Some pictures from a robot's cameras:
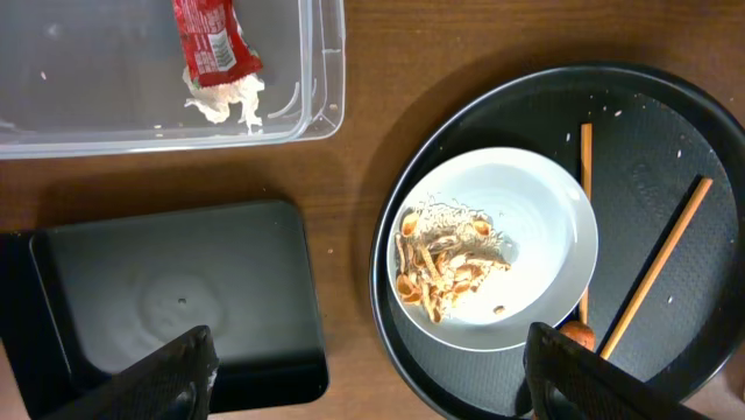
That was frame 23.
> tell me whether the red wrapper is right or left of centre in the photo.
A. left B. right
A
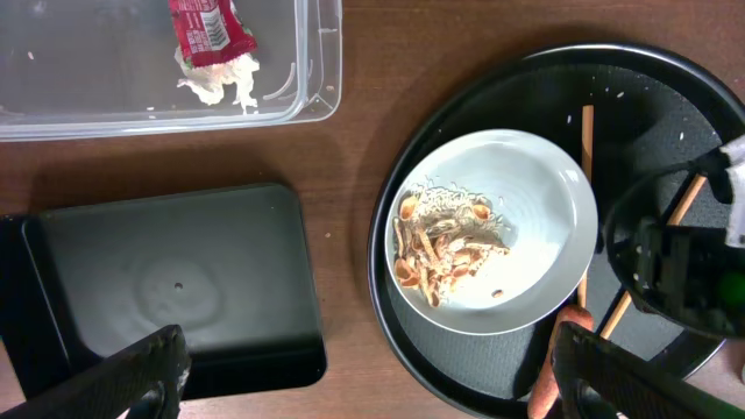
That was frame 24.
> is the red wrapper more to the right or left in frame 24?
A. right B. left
B
